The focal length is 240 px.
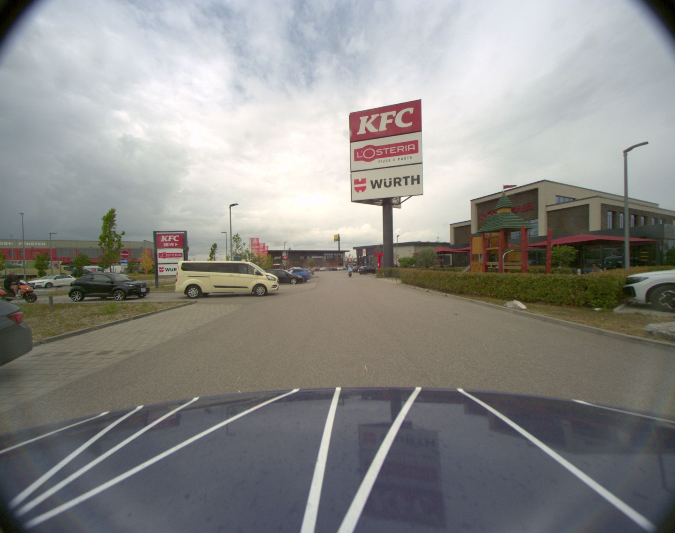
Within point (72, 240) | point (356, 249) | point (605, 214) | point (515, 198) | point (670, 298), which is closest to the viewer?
point (670, 298)

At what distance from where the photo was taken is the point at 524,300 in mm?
8551

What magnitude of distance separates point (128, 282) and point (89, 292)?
1.56m

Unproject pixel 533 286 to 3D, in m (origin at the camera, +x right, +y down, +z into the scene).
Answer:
(6.92, 0.62, 8.41)

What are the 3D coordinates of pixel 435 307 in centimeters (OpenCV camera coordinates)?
(365, 144, 899)

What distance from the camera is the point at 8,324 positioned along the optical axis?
3.46 metres

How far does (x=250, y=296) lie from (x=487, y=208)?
29.5m

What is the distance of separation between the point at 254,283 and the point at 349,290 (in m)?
6.12

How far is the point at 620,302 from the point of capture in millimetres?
8274

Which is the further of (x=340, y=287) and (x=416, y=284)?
(x=340, y=287)

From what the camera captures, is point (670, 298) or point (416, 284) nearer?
point (670, 298)

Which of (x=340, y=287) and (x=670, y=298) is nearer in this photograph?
(x=670, y=298)

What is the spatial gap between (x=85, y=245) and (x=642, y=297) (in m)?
118

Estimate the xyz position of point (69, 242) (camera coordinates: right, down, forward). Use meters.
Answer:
(-87.90, -8.60, 77.23)

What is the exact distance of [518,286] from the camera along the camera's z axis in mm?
9029

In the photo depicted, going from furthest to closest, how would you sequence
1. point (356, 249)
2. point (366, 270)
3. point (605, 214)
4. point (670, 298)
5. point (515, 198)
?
point (356, 249) > point (366, 270) > point (515, 198) > point (605, 214) > point (670, 298)

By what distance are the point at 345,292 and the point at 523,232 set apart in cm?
955

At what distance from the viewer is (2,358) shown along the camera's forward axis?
332cm

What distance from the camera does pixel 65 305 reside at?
414 inches

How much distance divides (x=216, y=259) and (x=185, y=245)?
2703 cm

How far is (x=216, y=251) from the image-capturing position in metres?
42.8

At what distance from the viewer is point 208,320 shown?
7.92 m

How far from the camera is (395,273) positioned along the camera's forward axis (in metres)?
26.2
